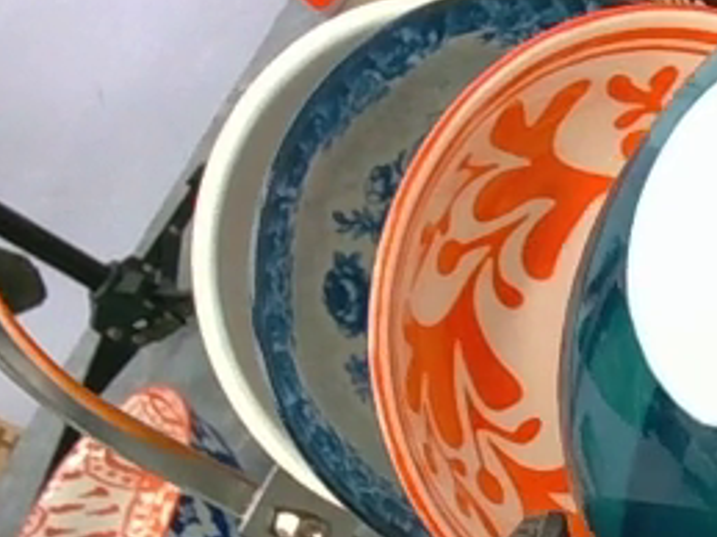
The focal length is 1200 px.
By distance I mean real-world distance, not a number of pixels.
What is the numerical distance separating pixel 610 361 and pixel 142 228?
0.74 m

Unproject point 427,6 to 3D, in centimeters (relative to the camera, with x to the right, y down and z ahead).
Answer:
(1.4, -4.9, 23.7)

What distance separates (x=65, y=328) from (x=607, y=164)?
614 millimetres

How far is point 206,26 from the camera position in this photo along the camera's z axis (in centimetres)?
86.9

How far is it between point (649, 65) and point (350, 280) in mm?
70

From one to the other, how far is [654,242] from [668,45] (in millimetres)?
100

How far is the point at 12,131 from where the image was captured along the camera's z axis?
0.81 metres

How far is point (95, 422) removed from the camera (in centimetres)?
29.9

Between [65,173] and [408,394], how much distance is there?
0.66 m

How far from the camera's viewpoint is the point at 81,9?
0.83 meters

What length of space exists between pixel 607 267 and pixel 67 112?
0.73 m

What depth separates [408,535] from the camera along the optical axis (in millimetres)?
229

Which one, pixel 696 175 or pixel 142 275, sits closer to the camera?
pixel 696 175

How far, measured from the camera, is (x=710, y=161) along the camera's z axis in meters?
0.12

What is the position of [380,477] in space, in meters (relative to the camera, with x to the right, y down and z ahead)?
(0.005, 0.040, 0.231)

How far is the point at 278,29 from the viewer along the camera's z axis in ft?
2.65

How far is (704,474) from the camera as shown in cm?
10.9

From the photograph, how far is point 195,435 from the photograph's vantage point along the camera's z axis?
46.5 centimetres

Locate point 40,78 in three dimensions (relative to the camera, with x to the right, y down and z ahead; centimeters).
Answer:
(-18.6, -11.3, 82.3)
